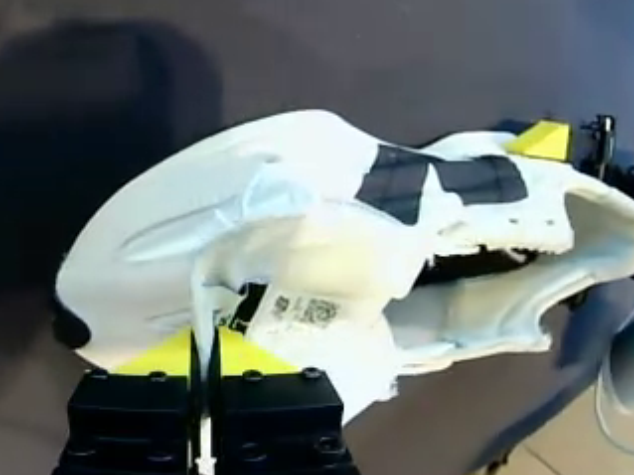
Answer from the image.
* **lens-to-spot at pixel column 150, row 326 distance:** 12.0 centimetres
* **real distance the raised shoe tongue at column 241, row 281 to the spot at pixel column 559, row 285:** 17.8 centimetres
* **camera distance difference the spot at pixel column 456, row 418 vs the spot at pixel column 559, row 285:** 15.3 centimetres
* **depth of the raised shoe tongue at column 241, row 281:** 11.9 centimetres
